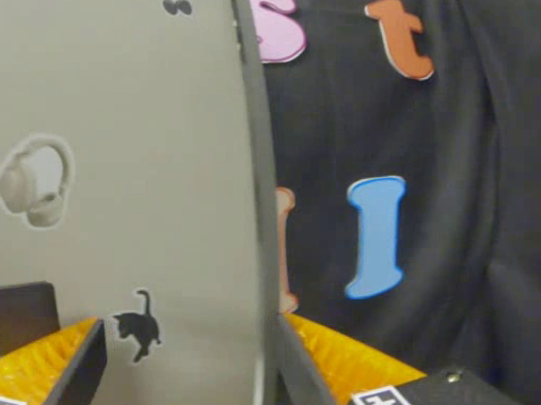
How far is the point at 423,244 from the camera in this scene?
2.745 ft

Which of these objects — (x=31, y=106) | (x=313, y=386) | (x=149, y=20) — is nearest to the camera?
(x=313, y=386)

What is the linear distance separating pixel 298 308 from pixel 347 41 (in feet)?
2.37

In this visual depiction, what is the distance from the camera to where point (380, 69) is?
76.8 cm

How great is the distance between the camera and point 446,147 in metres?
0.84

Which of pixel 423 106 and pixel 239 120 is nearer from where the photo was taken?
pixel 239 120

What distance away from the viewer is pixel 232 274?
0.29m

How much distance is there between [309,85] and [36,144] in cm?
65.6

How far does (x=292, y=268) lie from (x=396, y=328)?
40.1 cm

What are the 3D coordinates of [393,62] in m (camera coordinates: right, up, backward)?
(0.338, 0.391, -0.778)

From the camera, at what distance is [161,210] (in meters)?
0.23

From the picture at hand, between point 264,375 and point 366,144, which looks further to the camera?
point 366,144

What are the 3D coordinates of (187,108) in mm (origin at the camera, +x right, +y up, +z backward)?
(-64, 85, -256)

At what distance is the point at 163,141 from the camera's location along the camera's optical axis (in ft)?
0.77

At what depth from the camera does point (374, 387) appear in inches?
3.61

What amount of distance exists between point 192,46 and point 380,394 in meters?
0.30

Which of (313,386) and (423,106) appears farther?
(423,106)

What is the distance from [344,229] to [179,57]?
1.990ft

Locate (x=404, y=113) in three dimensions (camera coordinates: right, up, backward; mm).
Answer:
(350, 240, -793)

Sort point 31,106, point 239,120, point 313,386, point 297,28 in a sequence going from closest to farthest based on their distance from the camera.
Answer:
point 313,386 → point 31,106 → point 239,120 → point 297,28

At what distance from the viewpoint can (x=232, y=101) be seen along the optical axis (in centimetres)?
29.9

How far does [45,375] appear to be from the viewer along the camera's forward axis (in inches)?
3.27

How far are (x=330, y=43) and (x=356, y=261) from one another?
581 millimetres
